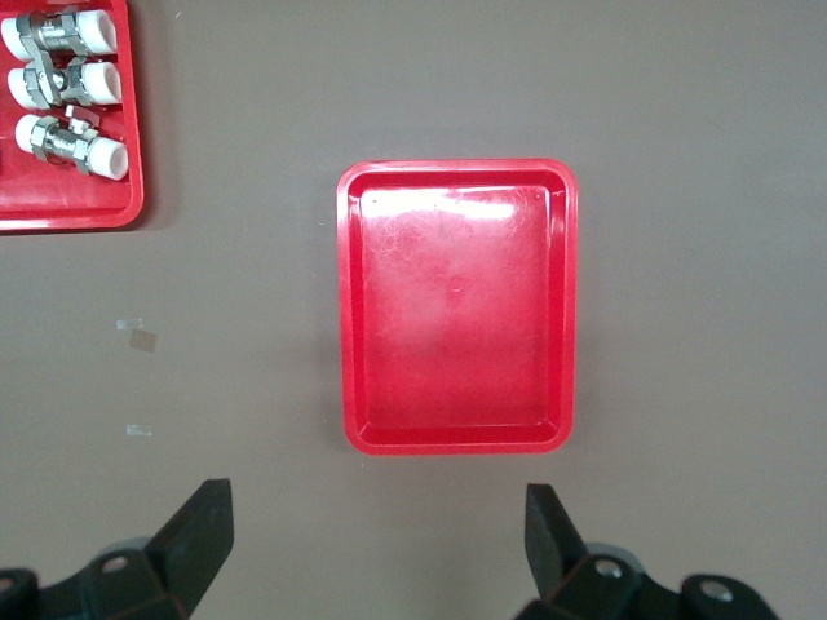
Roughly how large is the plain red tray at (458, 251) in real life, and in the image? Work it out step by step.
Real size ≈ 32.8 cm
Opposite edges: (456, 160), (461, 452)
Size in pixels = √((461 - 456)² + (452 - 160)²) = 292 px
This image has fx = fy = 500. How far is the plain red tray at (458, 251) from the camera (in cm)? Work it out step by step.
Distance from the camera = focal length · real size / size in pixels = 500 · 32.8 / 292 = 56.2 cm
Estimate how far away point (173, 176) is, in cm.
57.0
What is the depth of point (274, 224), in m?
0.577
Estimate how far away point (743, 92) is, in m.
0.555
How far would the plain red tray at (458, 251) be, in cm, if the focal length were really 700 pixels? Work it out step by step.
Distance from the camera = focal length · real size / size in pixels = 700 · 32.8 / 292 = 78.6 cm
